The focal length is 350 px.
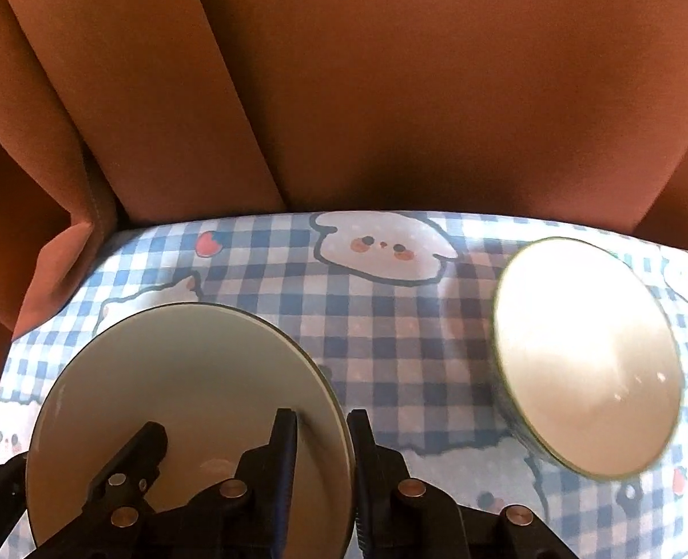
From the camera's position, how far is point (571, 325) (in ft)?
0.579

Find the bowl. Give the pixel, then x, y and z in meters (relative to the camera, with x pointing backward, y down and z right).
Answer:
(587,358), at (-0.175, 0.042, 0.151)

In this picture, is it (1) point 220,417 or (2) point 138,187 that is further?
(2) point 138,187

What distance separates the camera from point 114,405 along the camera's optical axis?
0.384ft

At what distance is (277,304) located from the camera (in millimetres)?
226

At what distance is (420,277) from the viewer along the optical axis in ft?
0.777

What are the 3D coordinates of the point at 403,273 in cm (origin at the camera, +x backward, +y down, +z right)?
(-23.9, -0.5, 4.1)

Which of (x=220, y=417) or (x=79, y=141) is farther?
(x=79, y=141)

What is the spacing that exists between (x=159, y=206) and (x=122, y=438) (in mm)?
191

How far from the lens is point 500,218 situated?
267 millimetres

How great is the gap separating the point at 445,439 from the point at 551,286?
0.335ft

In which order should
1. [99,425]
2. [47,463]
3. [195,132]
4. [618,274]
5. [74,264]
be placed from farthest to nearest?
[74,264] > [195,132] > [618,274] > [99,425] > [47,463]

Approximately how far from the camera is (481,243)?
0.838 ft

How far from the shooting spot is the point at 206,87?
168mm

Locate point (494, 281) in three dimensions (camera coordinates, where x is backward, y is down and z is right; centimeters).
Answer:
(-23.5, -0.1, 10.7)

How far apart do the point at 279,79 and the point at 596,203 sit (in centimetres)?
27.0

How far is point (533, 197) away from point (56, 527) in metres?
0.360

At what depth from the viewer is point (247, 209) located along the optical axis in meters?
0.269
